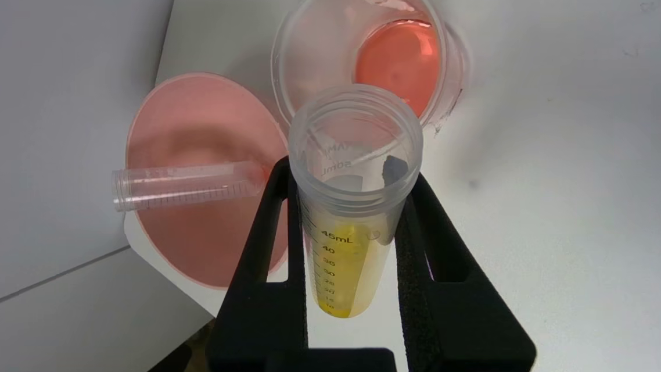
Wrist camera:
At what distance from the camera does the spot at <143, 39> appear?
Answer: 12.1 inches
At what distance from the camera does the spot at <141, 63> appear?
Answer: 12.6 inches
At what distance from the camera does the spot at <660, 328> appear?
Answer: 9.2 inches
At what distance from the camera does the spot at <334, 218> appear?
Answer: 4.0 inches
At what distance from the camera does the spot at <168, 67> appear?
Answer: 13.1 inches
At what distance from the camera does the spot at <133, 367> appear?
Answer: 24.5 inches
